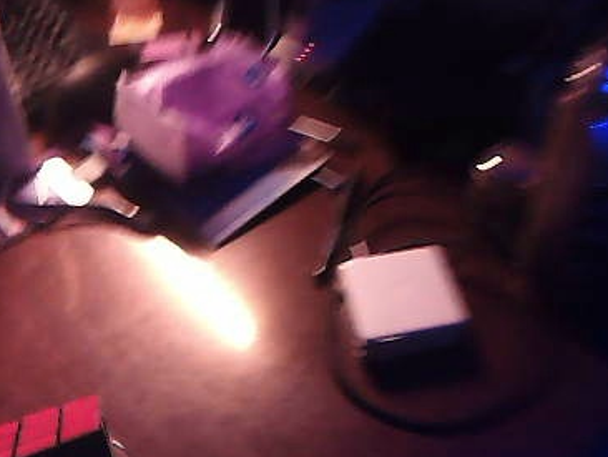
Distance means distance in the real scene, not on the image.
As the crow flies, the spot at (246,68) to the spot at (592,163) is 32.2 centimetres.
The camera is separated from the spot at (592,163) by 50.3 centimetres.
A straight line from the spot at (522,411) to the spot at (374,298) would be 12.9 centimetres long.
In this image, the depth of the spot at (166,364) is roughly 55.4 centimetres.
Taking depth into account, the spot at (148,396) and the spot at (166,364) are 2.8 centimetres apart.
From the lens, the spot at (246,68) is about 68.2 centimetres away.
